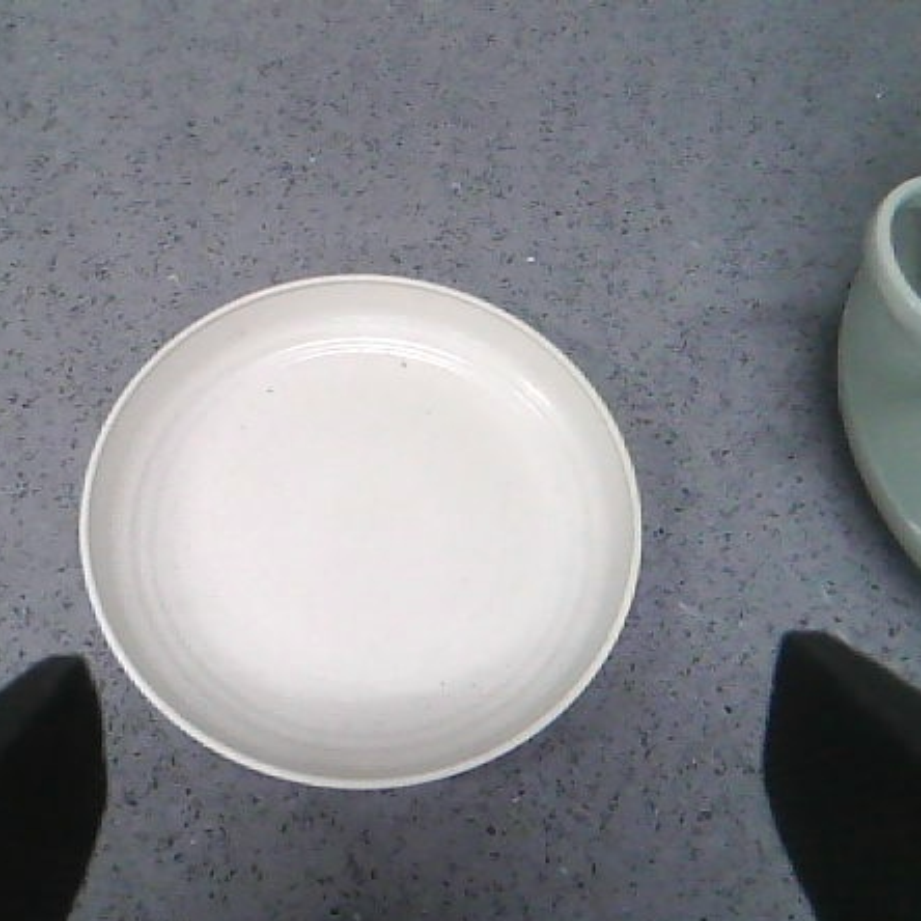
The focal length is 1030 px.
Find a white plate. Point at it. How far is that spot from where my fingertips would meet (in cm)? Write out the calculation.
Where the fingertips would meet: at (435, 711), depth ~ 12.0 cm
White plate: at (361, 529), depth ~ 37.3 cm
Forward = object depth - fingertip depth = 37.3 - 12.0 = 25.3 cm
Right of the fingertips ~ -2.6 cm
Down from the fingertips ~ -0.2 cm
Distance = sqrt(forward**2 + right**2 + down**2) = sqrt(25.3**2 + (-2.6)**2 + (-0.2)**2) = 25.4 cm
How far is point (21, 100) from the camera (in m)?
0.473
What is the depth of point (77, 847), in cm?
11.2
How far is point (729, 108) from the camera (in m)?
0.507
